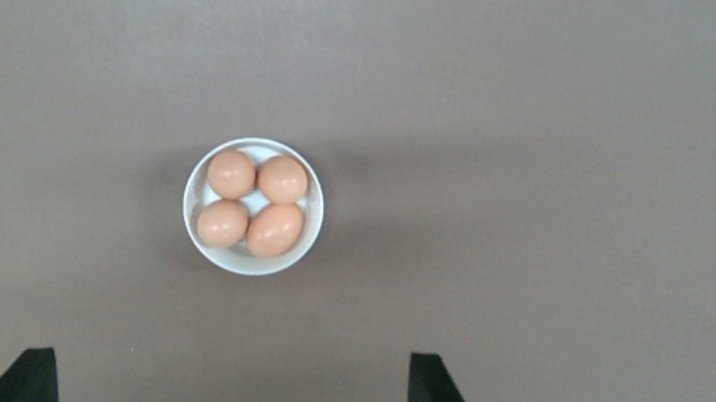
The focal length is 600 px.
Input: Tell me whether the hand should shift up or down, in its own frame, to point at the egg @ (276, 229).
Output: Down.
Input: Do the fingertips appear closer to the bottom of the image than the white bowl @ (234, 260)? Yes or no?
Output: Yes.
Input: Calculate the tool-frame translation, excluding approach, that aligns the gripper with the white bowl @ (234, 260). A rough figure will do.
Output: 2 centimeters to the left; 8 centimeters down.
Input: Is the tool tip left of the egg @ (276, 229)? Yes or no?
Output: Yes.
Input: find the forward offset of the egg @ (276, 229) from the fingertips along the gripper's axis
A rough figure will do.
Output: Approximately 34 centimeters.
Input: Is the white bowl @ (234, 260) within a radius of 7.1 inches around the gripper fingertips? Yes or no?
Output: No.
